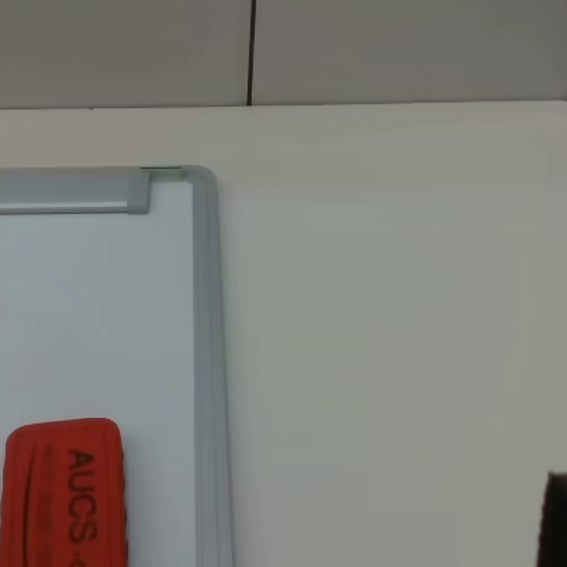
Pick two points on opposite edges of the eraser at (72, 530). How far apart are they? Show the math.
Physical span ≈ 5.6 cm
Opposite edges: (0, 530), (125, 530)
Span in the image = 125 − 0 = 125 px
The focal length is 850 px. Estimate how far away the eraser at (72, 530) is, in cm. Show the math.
Depth = focal length × physical span ÷ span in the image = 850 × 5.6 ÷ 125 = 38.1 cm
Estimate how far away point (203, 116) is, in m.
0.631
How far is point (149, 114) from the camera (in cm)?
63.2
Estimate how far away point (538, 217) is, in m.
0.552
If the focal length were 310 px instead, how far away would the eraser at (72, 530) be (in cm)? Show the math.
Depth = focal length × physical span ÷ span in the image = 310 × 5.6 ÷ 125 = 13.9 cm
